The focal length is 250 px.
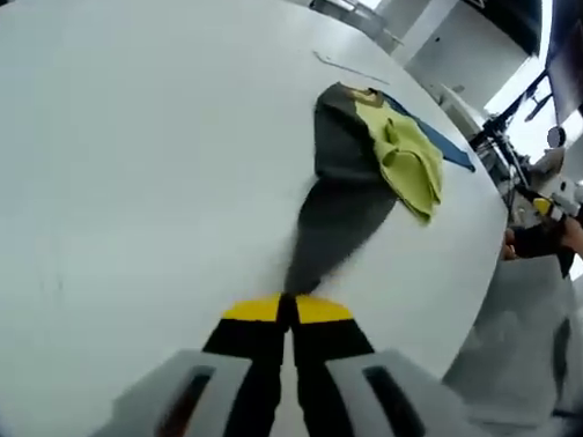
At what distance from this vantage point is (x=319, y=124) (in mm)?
302

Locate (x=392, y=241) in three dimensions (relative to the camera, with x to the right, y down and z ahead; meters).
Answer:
(0.117, 0.028, 0.266)

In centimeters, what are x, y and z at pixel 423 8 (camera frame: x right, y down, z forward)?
(234.7, -347.6, 250.8)

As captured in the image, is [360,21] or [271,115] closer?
[271,115]

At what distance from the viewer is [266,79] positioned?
0.31 metres

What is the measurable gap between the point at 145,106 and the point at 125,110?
0.87 inches

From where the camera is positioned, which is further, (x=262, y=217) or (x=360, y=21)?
(x=360, y=21)

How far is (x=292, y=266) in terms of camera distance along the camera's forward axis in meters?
0.20

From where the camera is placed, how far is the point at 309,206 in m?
0.23

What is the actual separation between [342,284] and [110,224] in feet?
0.64

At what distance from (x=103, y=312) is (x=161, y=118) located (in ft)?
0.60

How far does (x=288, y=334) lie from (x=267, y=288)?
0.04 metres

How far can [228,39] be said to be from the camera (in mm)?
334

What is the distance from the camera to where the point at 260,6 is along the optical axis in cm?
53.8

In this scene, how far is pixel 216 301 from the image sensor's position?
6.18 inches

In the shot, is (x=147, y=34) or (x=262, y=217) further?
(x=147, y=34)

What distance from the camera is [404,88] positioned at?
0.68 metres

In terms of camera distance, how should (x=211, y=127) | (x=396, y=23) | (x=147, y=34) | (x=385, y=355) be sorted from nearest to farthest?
(x=385, y=355) → (x=211, y=127) → (x=147, y=34) → (x=396, y=23)

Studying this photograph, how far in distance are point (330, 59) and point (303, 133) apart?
33.6 centimetres

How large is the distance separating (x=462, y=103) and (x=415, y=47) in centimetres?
257.0

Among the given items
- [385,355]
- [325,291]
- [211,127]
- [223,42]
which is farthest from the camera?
[223,42]

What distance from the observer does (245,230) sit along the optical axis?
0.19 meters

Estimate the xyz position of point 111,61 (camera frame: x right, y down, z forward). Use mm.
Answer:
(-233, -194, 200)
